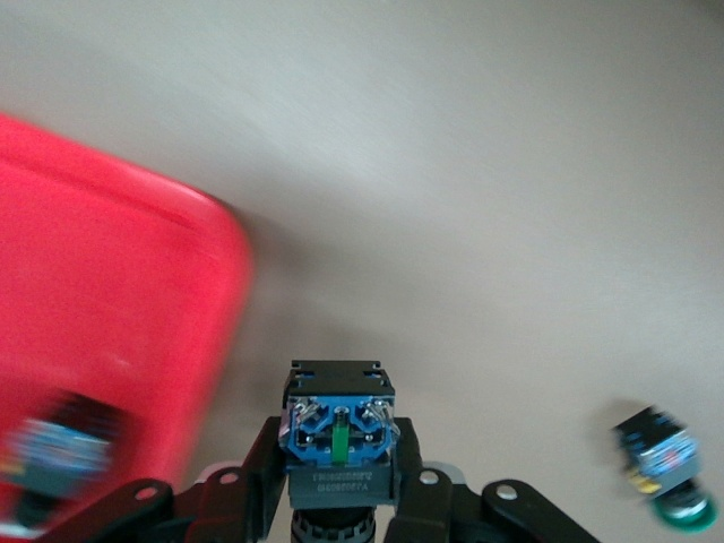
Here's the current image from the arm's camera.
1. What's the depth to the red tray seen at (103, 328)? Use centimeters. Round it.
Estimated at 23cm.
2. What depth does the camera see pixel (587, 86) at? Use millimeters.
That's 242mm.
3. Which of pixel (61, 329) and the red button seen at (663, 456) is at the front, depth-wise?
Pixel (61, 329) is the nearer one.
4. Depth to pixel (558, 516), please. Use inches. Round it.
It's 4in away.
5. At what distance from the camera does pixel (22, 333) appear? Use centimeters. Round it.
Its depth is about 23cm.
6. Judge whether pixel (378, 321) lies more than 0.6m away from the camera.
No.
